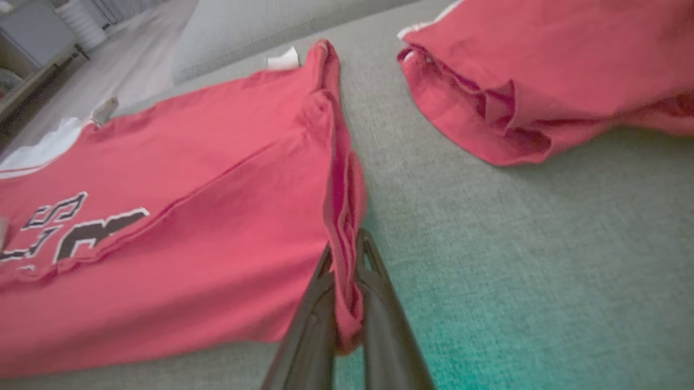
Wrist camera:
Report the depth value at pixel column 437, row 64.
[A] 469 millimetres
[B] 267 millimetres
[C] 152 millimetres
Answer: C
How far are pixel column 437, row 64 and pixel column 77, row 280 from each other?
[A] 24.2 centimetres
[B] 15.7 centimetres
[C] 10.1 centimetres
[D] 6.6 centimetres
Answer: A
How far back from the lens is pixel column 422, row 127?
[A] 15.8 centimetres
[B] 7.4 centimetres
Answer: A
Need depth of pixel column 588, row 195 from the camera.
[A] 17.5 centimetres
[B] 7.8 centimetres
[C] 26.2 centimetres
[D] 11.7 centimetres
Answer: D
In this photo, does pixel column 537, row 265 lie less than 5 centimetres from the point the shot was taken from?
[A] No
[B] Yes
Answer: A
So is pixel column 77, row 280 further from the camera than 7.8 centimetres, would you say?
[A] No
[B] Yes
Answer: B
